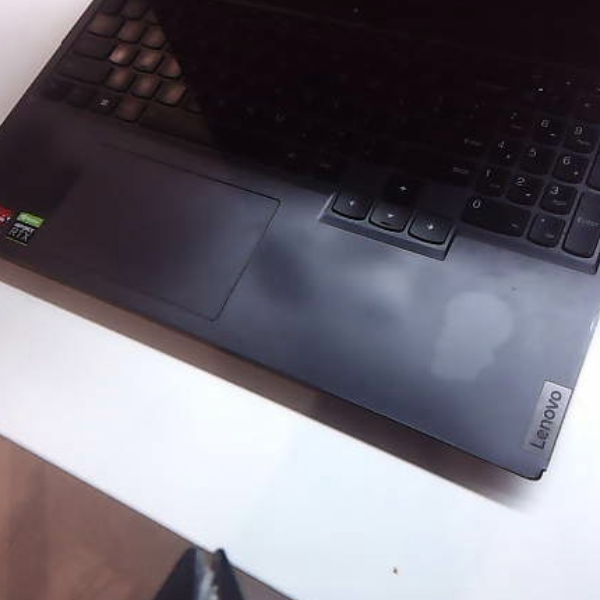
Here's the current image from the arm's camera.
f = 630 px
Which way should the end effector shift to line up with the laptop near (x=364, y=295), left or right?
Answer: Confirmed: right.
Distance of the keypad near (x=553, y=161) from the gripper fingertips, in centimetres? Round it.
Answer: I estimate 29 centimetres.
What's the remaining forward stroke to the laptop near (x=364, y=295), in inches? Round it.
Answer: 8 inches.
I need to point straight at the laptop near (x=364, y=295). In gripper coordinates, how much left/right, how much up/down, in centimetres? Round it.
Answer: The sideways and vertical offset from the gripper's axis to the laptop near (x=364, y=295) is 5 centimetres to the right and 7 centimetres down.
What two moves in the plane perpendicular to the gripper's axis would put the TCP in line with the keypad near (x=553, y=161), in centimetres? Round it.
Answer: Go 15 centimetres to the right and 2 centimetres down.
